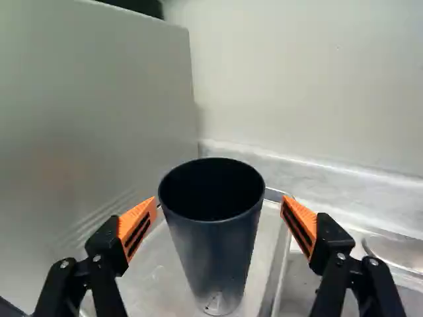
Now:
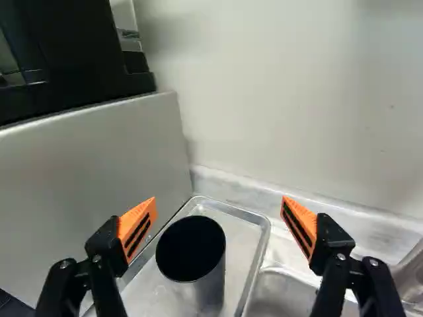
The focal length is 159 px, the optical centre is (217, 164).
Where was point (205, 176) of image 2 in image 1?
[215, 149]
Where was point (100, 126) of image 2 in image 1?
[90, 27]
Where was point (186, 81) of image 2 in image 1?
[198, 30]
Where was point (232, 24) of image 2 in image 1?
out of view
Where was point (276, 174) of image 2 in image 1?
[302, 140]
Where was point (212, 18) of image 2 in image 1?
out of view
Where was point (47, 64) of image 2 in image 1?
out of view
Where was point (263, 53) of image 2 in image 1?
out of view
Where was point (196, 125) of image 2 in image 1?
[207, 86]
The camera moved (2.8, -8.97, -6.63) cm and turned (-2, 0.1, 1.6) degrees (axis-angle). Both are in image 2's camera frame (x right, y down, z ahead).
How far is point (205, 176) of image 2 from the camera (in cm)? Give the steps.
In image 1: (215, 149)
Lens distortion: small
With the camera's turn undone = (215, 149) rotated by (2, -0.1, -1.6) degrees = (214, 143)
Disparity in y = 143 - 176 = -33 px
Pixels from centre = 143 - 164 = -21 px
Depth = (focal length * move down - pixels from centre * move ahead) / disparity = (159 * (-8.97) - (-21) * (-6.63)) / (-33) = (-1426.23 - 139.23) / (-33) = -1565.46 / (-33) = 47.4 cm
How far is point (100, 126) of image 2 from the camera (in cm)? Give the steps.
In image 1: (90, 27)
Lens distortion: too large to triangulate
Depth by eye ≈ 21.8 cm
